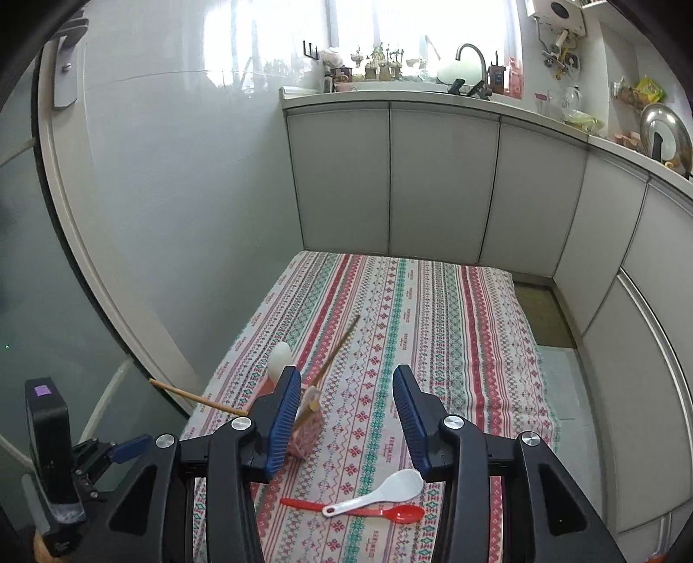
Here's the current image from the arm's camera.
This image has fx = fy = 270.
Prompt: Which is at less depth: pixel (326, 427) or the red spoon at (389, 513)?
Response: The red spoon at (389, 513)

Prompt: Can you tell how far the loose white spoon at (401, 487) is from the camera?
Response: About 29.2 cm

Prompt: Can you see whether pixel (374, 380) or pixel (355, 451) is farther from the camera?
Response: Pixel (374, 380)

